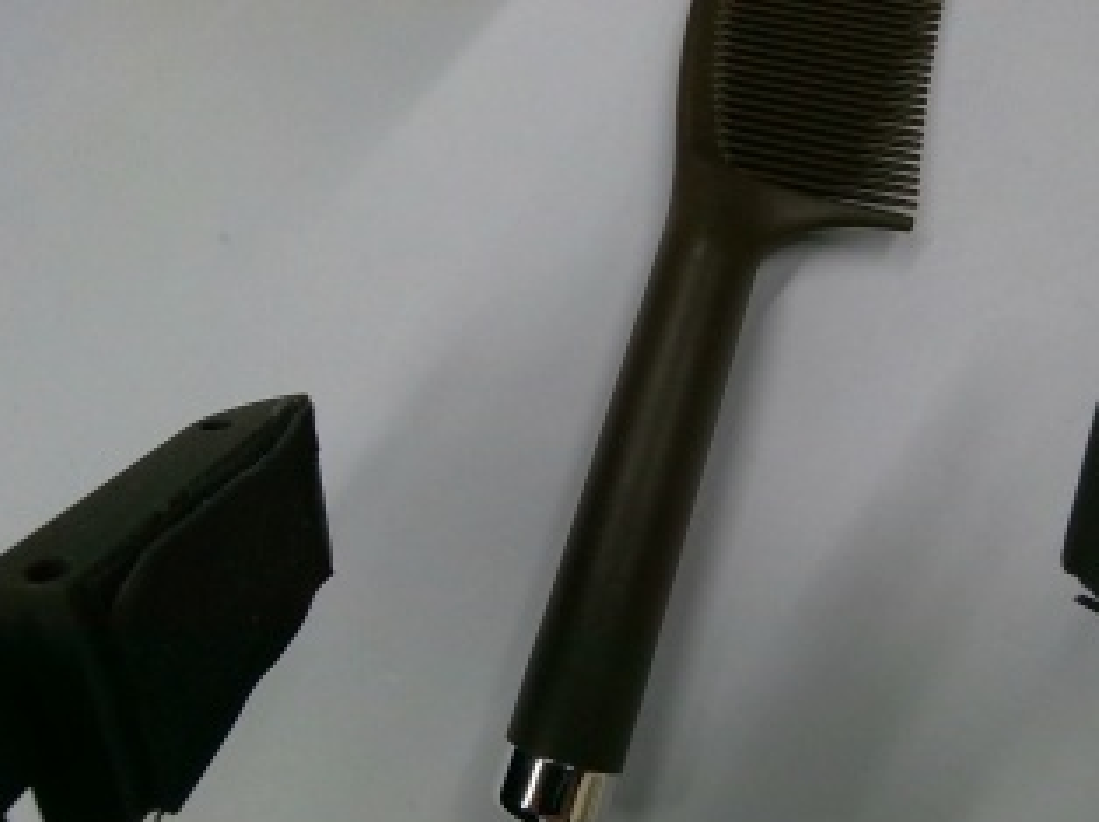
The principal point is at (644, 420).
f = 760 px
Prompt: Give the handle's coordinates in the camera frame, in cm, with axes x right, y down, z forward.
Response: (-0.5, 2.7, 11.8)

Prompt: Hey, could you tell me where the dark plastic comb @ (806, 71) sits relative to the gripper camera? Give me x, y, z in cm, with the axes defined as x right, y down, z forward.
Response: (3.2, -7.0, 15.1)

